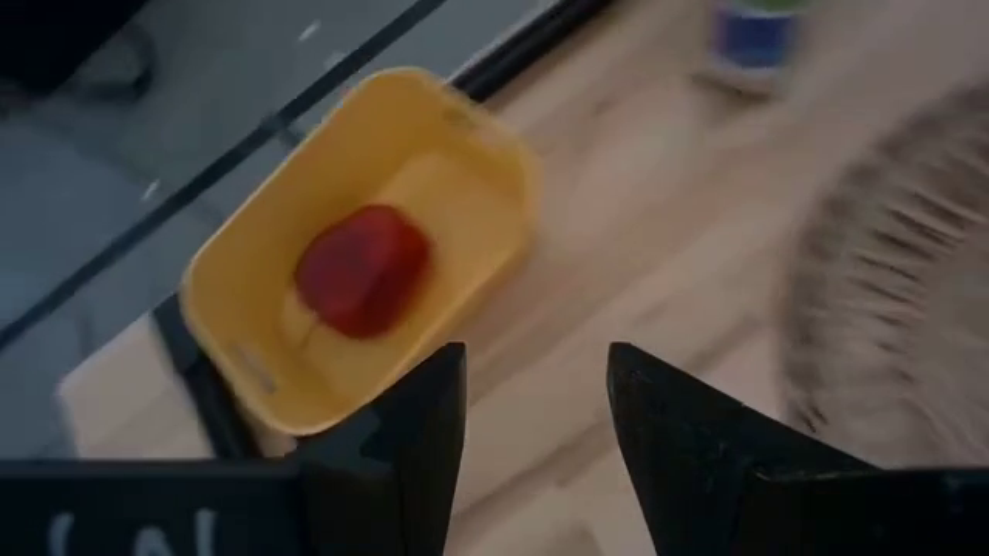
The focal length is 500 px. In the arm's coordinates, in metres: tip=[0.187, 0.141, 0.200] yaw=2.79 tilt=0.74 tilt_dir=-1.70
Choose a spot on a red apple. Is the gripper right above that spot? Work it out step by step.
Red apple: at (360, 269)
Spot straight below the gripper: (586, 436)
Error right in the picture ≈ -0.116 m
Error up in the picture ≈ 0.086 m
Picture right, in the arm's axes = (cos(yaw), sin(yaw)) = (cos(2.79), sin(2.79)) = (-0.939, 0.344)
Picture up, in the arm's axes = (-sin(yaw), cos(yaw)) = (-0.344, -0.939)
Move = error right * picture right + error up * picture up = -0.116 * (-0.939, 0.344) + 0.086 * (-0.344, -0.939) = (0.079, -0.121) m
Target = tip + move = (0.187, 0.141) + (0.079, -0.121) = (0.266, 0.020) m
Distance to move = sqrt(0.079^2 + (-0.121)^2) = 0.145 m
Lined up (within 0.02 m)? 0.145 >= 0.02, so no
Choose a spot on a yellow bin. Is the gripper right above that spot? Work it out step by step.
Yellow bin: at (448, 170)
Spot straight below the gripper: (586, 436)
Error right in the picture ≈ -0.085 m
Error up in the picture ≈ 0.182 m
Picture right, in the arm's axes = (cos(yaw), sin(yaw)) = (cos(2.79), sin(2.79)) = (-0.939, 0.344)
Picture up, in the arm's axes = (-sin(yaw), cos(yaw)) = (-0.344, -0.939)
Move = error right * picture right + error up * picture up = -0.085 * (-0.939, 0.344) + 0.182 * (-0.344, -0.939) = (0.017, -0.200) m
Target = tip + move = (0.187, 0.141) + (0.017, -0.200) = (0.204, -0.059) m
Distance to move = sqrt(0.017^2 + (-0.200)^2) = 0.201 m
Lined up (within 0.02 m)? 0.201 >= 0.02, so no
